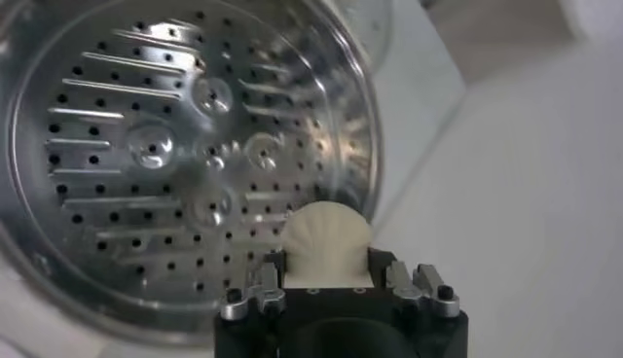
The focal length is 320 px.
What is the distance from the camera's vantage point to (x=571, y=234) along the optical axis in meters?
0.36

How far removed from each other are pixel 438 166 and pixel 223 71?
45.0 centimetres

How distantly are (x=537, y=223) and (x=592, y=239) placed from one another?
0.06 m

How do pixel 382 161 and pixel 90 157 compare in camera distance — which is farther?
pixel 382 161

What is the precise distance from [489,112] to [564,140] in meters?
0.18

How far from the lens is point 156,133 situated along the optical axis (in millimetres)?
284

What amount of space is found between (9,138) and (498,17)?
1.10 meters

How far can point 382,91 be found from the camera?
0.60 metres

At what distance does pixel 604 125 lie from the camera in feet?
1.42

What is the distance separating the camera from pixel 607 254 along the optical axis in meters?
0.33

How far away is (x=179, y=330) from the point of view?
24.9 cm

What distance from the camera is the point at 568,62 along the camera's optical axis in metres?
0.57

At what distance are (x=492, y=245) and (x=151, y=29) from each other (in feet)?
1.50

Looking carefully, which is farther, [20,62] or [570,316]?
[570,316]

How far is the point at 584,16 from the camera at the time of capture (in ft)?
1.90

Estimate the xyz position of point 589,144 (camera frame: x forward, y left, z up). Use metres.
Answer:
(0.427, -0.371, 0.055)

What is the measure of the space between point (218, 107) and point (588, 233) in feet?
1.37

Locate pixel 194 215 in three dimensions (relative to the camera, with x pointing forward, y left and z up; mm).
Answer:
(301, 113, -29)

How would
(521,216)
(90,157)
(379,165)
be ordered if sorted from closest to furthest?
1. (90,157)
2. (379,165)
3. (521,216)

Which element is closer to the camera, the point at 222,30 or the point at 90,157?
the point at 90,157

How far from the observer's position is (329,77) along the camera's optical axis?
1.135ft

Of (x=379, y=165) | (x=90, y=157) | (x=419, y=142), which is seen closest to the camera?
(x=90, y=157)

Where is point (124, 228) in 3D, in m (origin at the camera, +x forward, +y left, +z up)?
(0.271, 0.162, -0.037)
